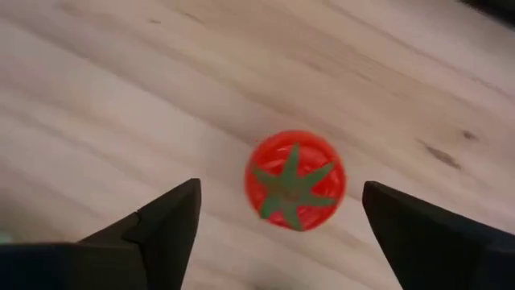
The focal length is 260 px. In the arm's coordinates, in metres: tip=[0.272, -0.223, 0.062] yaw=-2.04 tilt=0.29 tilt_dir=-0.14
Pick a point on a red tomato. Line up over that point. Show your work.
Red tomato: pixel (272, 151)
Spot straight below the gripper: (281, 182)
Gap right in the image ≈ -0.005 m
Gap up in the image ≈ 0.014 m
Image right, in the arm's axes = (cos(yaw), sin(yaw)) = (cos(-2.04), sin(-2.04)) = (-0.452, -0.892)
Image up, in the arm's axes = (-sin(yaw), cos(yaw)) = (0.892, -0.452)
Move = gap right × image right + gap up × image up = -0.005 × (-0.452, -0.892) + 0.014 × (0.892, -0.452) = (0.015, -0.002) m
Target = tip + move = (0.272, -0.223) + (0.015, -0.002) = (0.287, -0.225) m
Distance to move = √(0.015² + (-0.002)²) = 0.015 m
Lined up before the move (within 0.02 m)? 0.015 < 0.02, so yes
